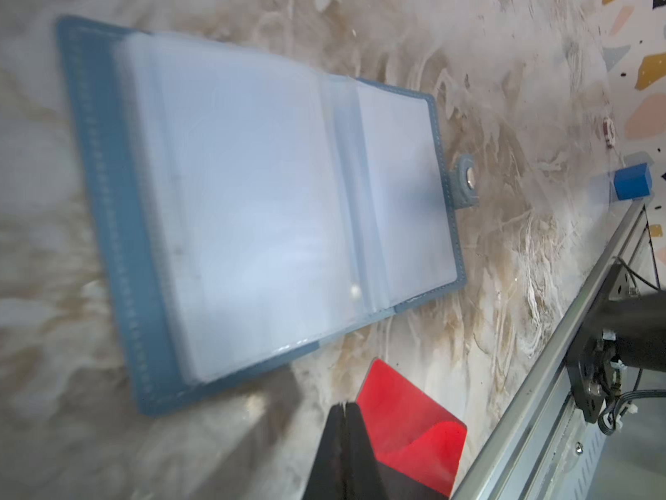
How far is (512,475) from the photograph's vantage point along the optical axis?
7.18 inches

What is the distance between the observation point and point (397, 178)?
0.139 metres

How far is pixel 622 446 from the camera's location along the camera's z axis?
31.5 cm

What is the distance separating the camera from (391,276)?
13.1 cm

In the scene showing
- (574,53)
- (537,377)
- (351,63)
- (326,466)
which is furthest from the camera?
(574,53)

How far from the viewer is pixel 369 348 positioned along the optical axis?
125mm

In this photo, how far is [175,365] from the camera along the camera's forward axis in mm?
85

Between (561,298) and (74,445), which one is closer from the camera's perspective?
(74,445)

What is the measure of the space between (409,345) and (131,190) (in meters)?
0.127

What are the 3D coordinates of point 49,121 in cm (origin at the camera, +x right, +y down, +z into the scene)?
(-7.3, -3.1, 7.7)

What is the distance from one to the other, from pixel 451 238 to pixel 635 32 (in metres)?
0.534

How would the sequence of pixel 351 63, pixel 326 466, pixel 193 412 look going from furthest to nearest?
pixel 351 63
pixel 193 412
pixel 326 466

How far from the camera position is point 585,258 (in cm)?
29.5

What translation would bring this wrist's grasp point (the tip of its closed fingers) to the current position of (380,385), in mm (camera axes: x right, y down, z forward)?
(18, 5, 33)

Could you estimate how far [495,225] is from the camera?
197mm

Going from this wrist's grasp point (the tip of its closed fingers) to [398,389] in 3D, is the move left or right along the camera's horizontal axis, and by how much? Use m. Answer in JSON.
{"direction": "right", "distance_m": 0.028}

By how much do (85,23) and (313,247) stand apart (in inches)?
3.46

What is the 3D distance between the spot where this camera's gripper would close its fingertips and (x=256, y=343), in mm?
39

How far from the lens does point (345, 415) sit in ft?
0.280

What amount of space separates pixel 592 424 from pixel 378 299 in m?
0.314

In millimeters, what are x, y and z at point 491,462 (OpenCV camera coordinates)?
(103, 128, 171)

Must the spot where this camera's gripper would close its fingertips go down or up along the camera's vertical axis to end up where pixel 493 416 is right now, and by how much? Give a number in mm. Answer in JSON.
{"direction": "down", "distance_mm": 49}

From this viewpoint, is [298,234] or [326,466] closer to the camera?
[326,466]

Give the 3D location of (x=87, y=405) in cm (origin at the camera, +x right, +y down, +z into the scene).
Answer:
(-6.4, 3.8, 7.5)

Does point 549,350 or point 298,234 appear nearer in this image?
point 298,234

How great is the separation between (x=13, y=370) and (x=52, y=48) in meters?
0.077

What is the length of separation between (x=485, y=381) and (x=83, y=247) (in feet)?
0.680
